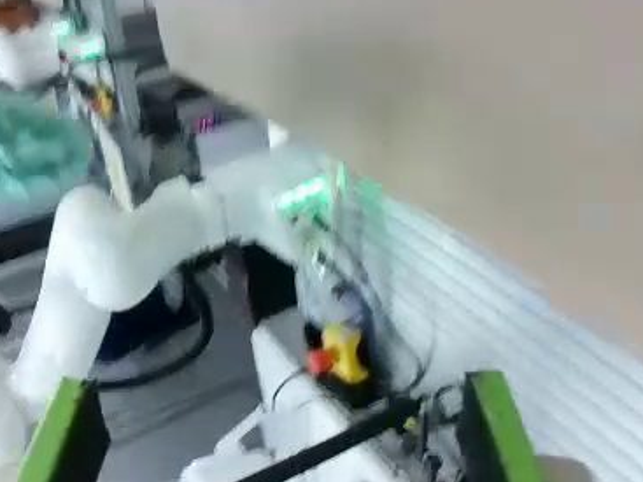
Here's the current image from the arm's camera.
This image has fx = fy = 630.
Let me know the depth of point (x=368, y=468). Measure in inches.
36.2 inches
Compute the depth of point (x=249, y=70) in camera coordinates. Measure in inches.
27.7 inches
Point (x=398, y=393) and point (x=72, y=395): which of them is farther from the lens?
Point (x=398, y=393)
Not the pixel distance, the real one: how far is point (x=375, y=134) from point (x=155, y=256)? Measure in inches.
16.4 inches
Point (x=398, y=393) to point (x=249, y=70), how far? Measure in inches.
21.8 inches
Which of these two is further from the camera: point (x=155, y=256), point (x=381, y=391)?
Point (x=381, y=391)
